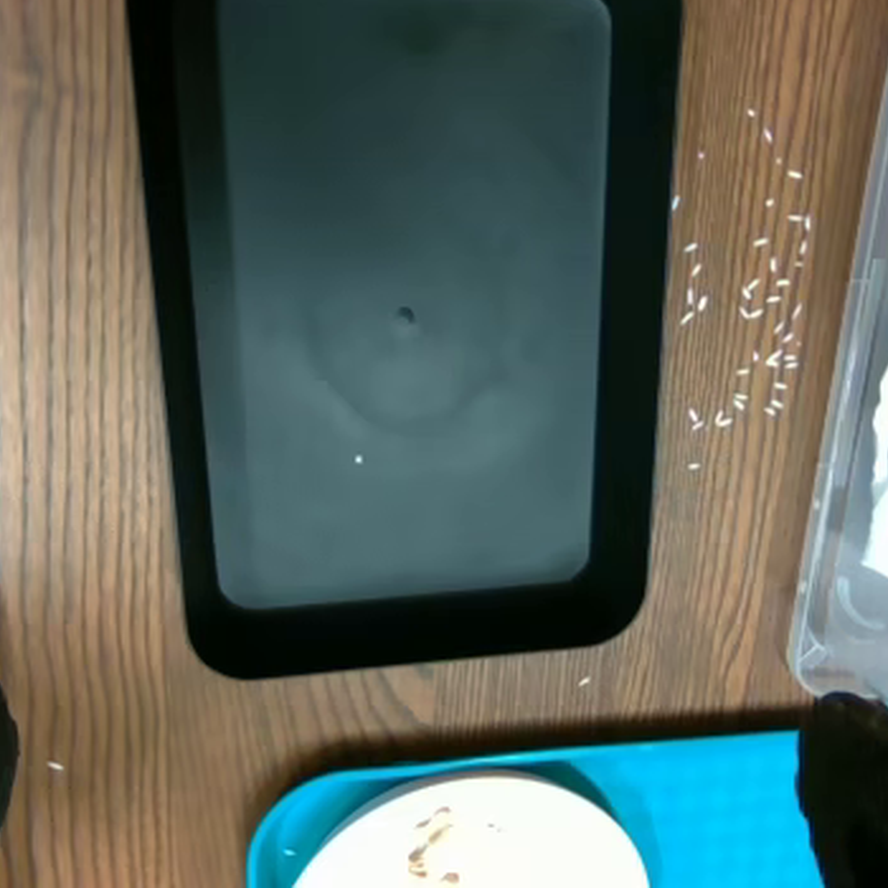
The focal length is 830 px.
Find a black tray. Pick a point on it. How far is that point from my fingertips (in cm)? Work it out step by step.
Where the fingertips would meet: pixel (405, 724), depth ≈ 9.5 cm
Black tray: pixel (404, 128), depth ≈ 31.6 cm
Ahead = object depth − fingertip depth = 31.6 − 9.5 = 22.1 cm
Right of the fingertips ≈ -0.2 cm
Down from the fingertips ≈ -15.1 cm
Straight-line distance = √(ahead² + right² + down²) = √(22.1² + (-0.2)² + (-15.1)²) = 26.8 cm
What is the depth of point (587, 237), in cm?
33.9
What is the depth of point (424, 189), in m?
0.323
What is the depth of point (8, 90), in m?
0.291
